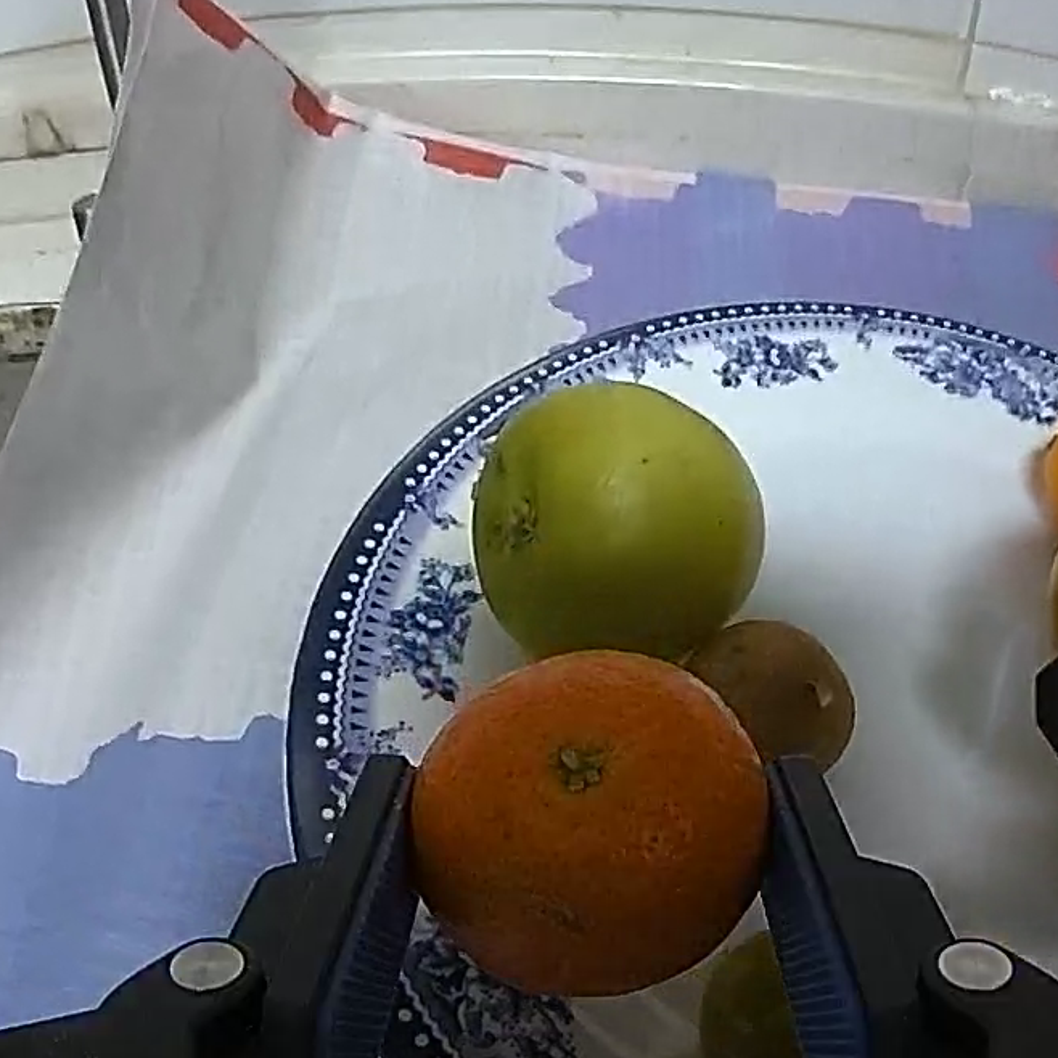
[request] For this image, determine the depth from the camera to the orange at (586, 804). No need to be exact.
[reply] That's 10 centimetres.
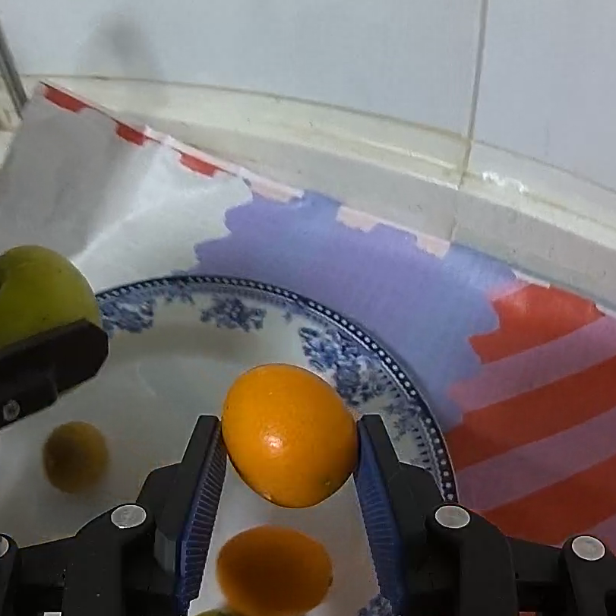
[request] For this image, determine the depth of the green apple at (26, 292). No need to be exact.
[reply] That's 12 centimetres.
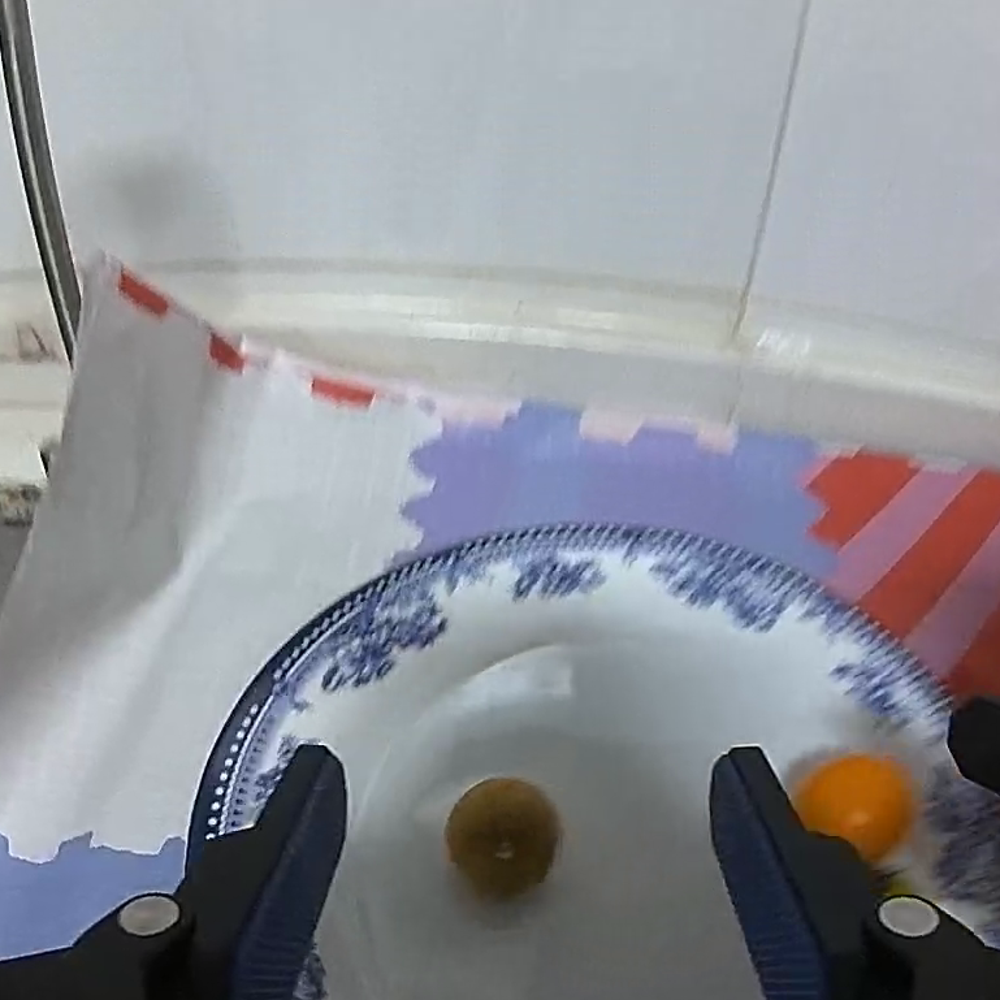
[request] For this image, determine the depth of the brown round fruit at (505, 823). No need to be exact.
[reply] That's 17 centimetres.
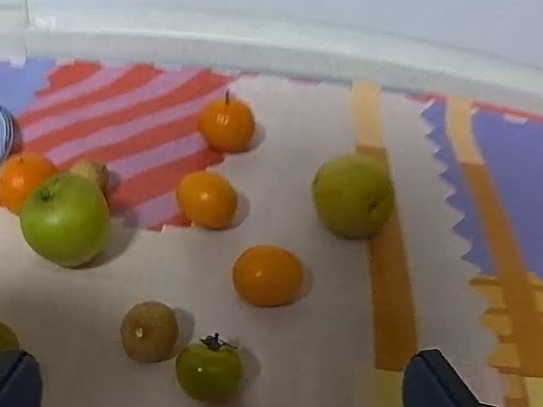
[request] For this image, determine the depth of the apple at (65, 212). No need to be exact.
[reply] That's 24 centimetres.
